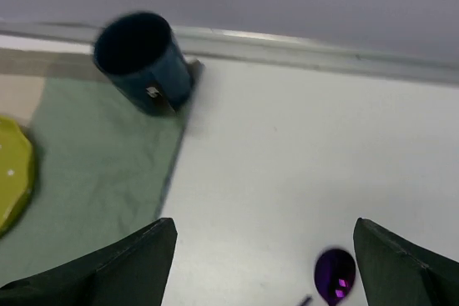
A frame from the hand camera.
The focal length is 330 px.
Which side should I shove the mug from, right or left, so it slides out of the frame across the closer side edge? right
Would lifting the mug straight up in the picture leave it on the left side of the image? yes
